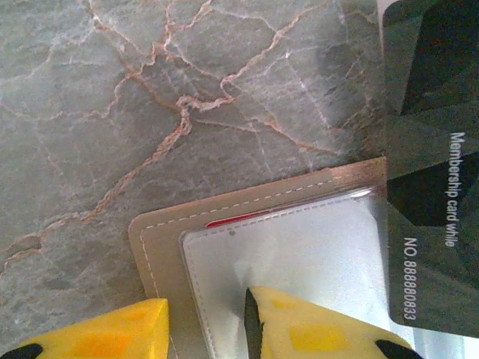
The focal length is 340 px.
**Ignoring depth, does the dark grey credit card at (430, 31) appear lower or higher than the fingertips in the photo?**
higher

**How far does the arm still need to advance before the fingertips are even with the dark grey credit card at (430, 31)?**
approx. 0.009m

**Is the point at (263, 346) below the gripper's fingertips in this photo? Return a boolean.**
true

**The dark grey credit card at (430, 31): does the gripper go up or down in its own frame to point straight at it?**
up

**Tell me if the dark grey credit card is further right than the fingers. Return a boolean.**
true

